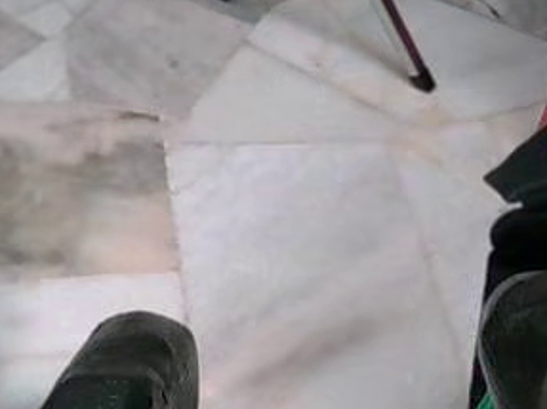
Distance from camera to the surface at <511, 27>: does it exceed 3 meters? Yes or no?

No.

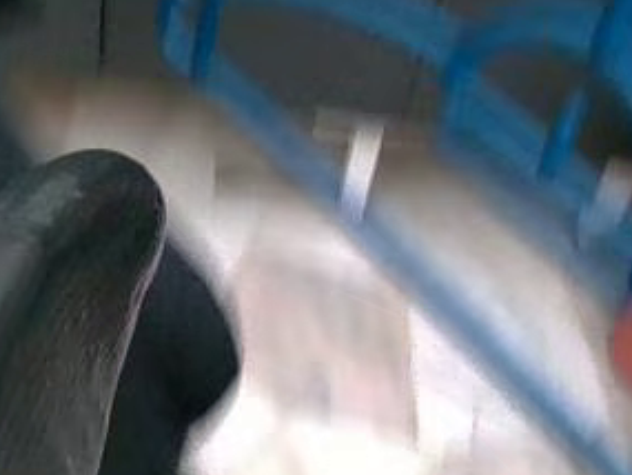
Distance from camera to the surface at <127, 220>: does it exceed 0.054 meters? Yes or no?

Yes.

